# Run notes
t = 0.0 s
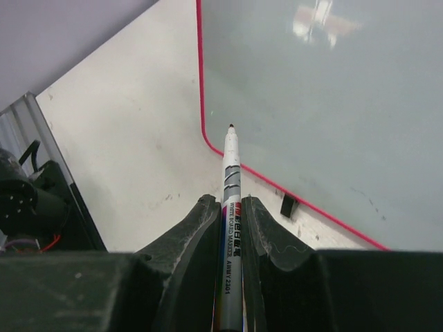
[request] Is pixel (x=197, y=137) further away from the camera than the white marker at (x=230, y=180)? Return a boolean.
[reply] true
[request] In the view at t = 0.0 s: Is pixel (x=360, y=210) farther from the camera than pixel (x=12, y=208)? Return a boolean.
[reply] false
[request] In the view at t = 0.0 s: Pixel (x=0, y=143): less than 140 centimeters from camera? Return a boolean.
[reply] true
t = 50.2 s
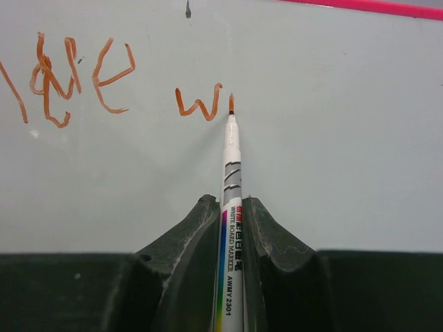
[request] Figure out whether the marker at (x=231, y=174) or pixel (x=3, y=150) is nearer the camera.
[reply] the marker at (x=231, y=174)
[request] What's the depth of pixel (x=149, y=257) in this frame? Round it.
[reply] 7 centimeters
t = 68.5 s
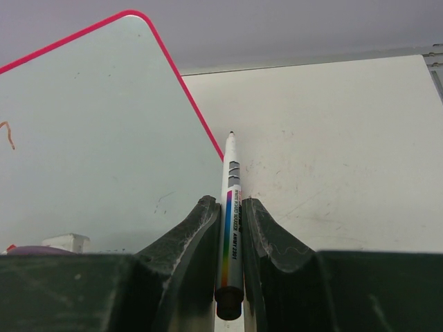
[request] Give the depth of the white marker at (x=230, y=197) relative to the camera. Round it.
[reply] 14 centimeters
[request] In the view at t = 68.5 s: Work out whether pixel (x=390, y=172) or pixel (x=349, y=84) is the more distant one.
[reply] pixel (x=349, y=84)
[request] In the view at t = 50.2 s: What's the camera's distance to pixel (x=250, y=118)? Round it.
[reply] 18 centimeters
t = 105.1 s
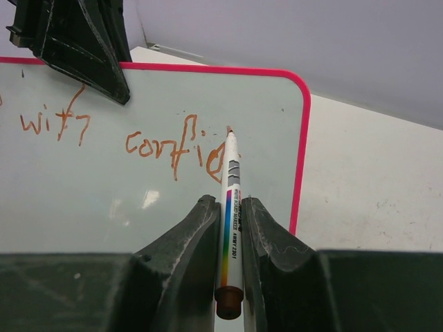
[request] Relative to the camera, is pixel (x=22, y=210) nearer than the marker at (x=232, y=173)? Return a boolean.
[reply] false
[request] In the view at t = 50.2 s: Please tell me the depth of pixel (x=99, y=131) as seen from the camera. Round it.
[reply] 17 centimeters
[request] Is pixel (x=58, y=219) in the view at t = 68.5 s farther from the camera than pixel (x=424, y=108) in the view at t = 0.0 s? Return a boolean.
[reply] true
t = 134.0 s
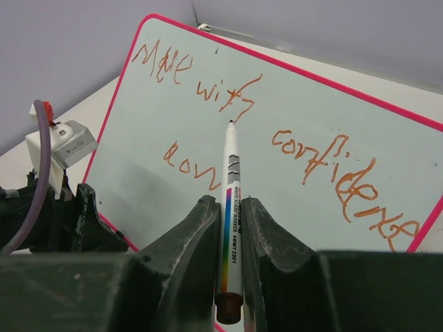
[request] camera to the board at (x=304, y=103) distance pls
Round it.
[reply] 30 centimeters
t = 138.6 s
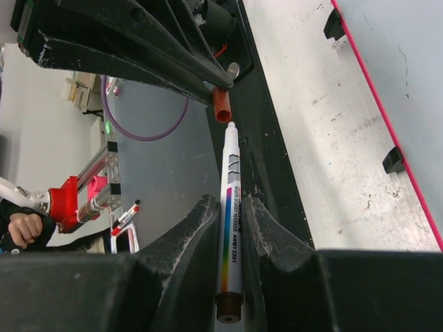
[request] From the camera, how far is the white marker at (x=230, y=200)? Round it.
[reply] 14 centimeters
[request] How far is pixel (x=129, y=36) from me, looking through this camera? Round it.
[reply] 19 centimeters
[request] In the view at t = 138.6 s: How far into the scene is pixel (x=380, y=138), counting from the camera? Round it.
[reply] 30 centimeters
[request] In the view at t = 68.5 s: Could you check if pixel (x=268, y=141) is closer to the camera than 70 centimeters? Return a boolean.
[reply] true
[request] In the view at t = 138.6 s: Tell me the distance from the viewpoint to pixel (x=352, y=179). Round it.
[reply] 32 centimeters
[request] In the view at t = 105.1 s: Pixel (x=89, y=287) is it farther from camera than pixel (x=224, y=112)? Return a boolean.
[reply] false
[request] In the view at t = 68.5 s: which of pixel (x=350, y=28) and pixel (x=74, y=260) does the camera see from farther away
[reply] pixel (x=350, y=28)
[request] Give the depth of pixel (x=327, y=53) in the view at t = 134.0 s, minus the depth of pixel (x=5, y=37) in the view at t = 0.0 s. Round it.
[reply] 20 centimeters
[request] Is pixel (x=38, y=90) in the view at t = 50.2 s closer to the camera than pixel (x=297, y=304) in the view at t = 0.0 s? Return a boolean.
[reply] false
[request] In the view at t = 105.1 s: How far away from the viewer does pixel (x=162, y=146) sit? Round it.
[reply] 28 centimeters
